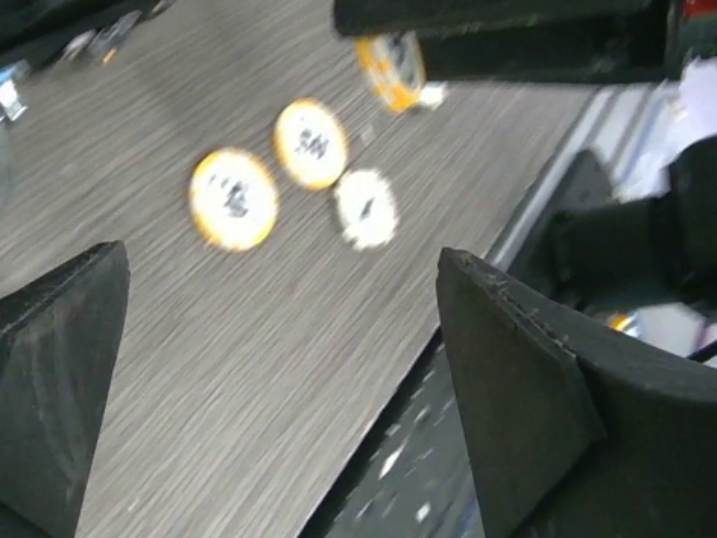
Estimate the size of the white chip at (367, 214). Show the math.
Physical size ≈ 3.6 cm
Endpoints: (359, 171), (374, 247)
Size in the image = √((374 - 359)² + (247 - 171)²) = 77 px
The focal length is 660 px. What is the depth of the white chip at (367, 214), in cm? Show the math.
Distance from the camera = focal length · physical size / size in the image = 660 · 3.6 / 77 = 30.9 cm
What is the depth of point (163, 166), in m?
0.247
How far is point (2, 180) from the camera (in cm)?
20.0
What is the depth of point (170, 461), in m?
0.220
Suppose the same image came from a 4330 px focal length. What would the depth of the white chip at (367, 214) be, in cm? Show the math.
Distance from the camera = focal length · physical size / size in the image = 4330 · 3.6 / 77 = 202.4 cm
